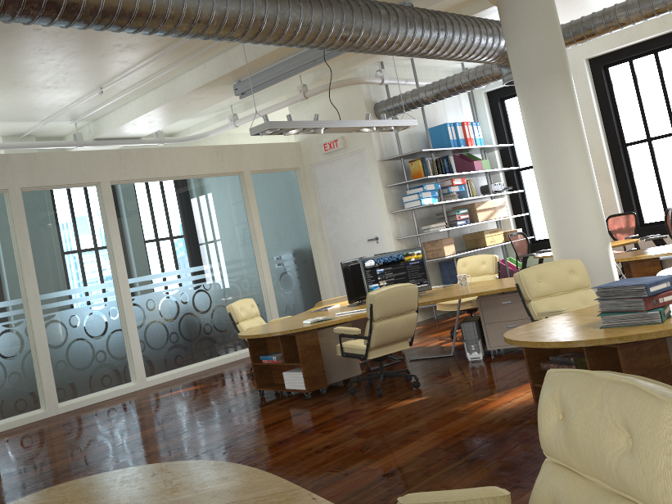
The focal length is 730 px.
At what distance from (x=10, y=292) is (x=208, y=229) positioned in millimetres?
3652

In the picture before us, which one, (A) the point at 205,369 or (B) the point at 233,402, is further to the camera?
(A) the point at 205,369

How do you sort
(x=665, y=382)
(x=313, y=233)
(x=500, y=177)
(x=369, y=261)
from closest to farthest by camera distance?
1. (x=665, y=382)
2. (x=369, y=261)
3. (x=313, y=233)
4. (x=500, y=177)

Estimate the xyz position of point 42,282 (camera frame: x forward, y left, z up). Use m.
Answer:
(9.12, 3.86, -0.43)

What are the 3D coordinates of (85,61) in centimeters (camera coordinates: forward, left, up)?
(887, 317, 246)

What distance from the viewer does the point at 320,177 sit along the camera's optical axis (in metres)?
13.4

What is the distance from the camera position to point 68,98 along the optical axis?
10.3 metres

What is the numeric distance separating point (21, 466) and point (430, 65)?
410 inches

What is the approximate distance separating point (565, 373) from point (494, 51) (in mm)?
7432

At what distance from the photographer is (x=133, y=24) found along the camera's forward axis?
5050 mm

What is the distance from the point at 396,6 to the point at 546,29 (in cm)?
148

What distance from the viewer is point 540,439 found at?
2.37 metres

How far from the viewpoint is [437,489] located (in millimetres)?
4474

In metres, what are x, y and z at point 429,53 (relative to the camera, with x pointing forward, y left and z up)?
(8.19, -0.97, 2.14)

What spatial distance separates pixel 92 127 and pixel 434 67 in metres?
6.48

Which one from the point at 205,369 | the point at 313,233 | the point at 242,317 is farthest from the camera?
the point at 313,233

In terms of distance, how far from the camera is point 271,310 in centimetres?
1232

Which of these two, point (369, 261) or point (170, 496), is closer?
point (170, 496)

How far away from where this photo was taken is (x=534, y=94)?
7.86 m

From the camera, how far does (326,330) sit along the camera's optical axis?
7963 mm

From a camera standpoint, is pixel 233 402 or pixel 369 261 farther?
pixel 369 261

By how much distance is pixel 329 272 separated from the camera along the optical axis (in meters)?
13.5

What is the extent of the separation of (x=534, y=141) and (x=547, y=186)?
464mm
